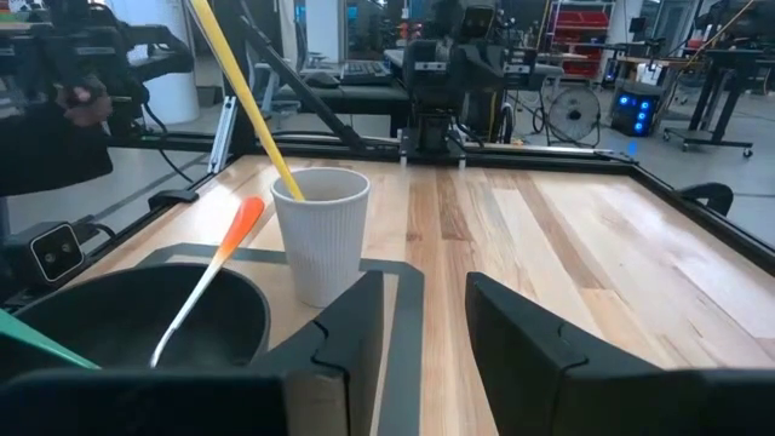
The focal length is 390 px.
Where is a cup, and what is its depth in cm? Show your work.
Position in the image: (321, 219)
Opposite edges: (285, 244), (364, 226)
Apparent size = √((364 − 285)² + (244 − 226)²) = 81 px
True size ≈ 6.6 cm
Depth = focal length × true size / apparent size = 390 × 6.6 / 81 = 31.8 cm
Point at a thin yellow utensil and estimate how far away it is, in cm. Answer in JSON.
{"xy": [227, 59], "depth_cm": 21.1}
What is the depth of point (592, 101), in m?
4.57
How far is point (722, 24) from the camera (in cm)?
381.0
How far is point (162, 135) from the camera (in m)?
0.77
